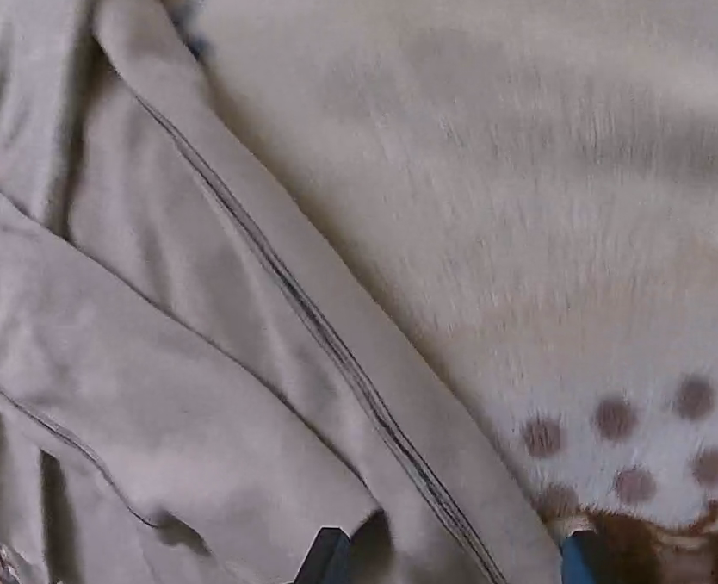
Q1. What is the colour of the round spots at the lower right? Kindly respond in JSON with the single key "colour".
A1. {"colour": "brown"}

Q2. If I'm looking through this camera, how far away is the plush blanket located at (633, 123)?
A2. 0.090 meters

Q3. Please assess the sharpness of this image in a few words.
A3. Somewhat soft and slightly blurred.

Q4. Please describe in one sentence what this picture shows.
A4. The picture shows folded greyish-beige fabric with a seam lying on a fuzzy cream-coloured surface with a patterned area at the lower right, while the dark tips of a gripper are visible at the bottom edge.

